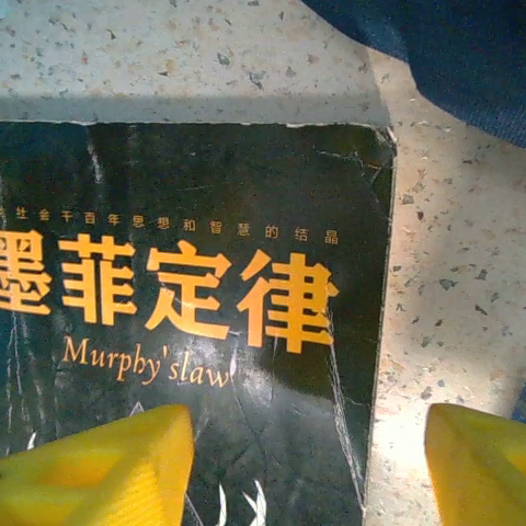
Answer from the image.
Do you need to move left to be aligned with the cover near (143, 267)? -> yes
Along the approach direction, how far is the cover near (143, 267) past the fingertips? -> 4.5 cm
